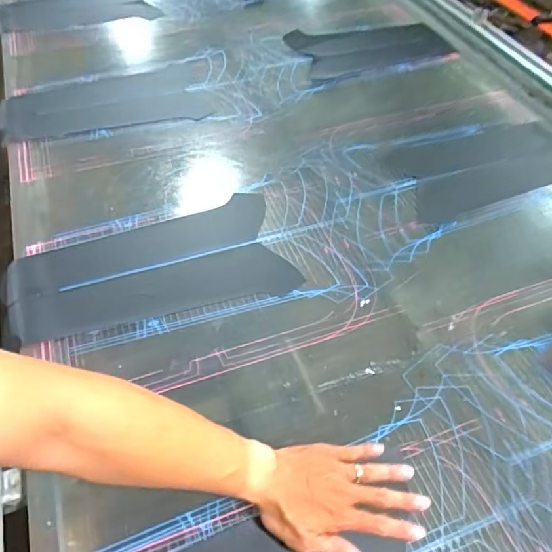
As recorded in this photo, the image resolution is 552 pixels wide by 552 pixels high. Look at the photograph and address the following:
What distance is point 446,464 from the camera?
1.932 feet

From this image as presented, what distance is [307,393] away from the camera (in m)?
0.648

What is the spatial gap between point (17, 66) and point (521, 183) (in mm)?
1288

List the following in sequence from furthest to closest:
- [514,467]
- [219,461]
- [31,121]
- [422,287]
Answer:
[31,121]
[422,287]
[514,467]
[219,461]

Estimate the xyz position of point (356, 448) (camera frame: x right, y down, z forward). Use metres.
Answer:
(0.097, 0.208, 0.576)

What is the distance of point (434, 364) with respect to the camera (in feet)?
2.214

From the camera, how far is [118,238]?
826 mm

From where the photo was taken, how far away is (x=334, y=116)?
1049 millimetres

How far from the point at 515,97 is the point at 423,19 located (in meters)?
0.397

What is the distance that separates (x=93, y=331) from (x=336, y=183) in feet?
1.676

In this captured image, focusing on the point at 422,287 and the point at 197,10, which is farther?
the point at 197,10

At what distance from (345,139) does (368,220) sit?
23.6cm

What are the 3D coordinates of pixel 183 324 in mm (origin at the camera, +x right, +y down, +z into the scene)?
(-139, 72, 714)

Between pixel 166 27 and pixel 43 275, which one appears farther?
pixel 166 27

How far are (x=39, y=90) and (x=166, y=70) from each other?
11.90 inches

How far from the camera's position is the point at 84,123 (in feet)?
3.427

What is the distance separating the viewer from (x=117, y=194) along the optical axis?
90.2 centimetres

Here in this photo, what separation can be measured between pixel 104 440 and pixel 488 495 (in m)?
0.449

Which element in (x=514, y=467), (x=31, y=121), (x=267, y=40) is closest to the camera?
(x=514, y=467)

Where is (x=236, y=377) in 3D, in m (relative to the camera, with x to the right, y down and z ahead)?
(-0.054, 0.140, 0.657)

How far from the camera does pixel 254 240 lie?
81.8 centimetres

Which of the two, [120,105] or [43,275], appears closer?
[43,275]

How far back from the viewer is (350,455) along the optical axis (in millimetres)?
568
